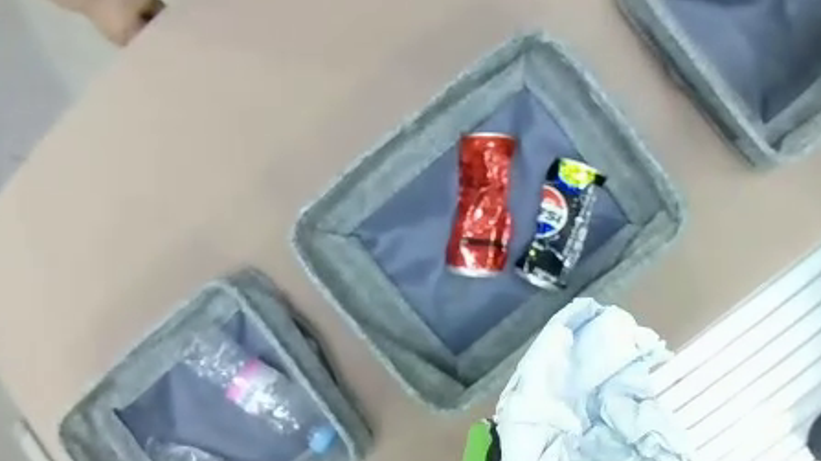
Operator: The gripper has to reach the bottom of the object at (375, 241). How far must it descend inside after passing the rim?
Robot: 6.7 cm.
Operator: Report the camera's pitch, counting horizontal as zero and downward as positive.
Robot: 81°.
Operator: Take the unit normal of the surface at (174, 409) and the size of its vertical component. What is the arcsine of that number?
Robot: 89°.
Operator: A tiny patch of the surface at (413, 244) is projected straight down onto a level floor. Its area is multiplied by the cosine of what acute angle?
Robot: 1°.
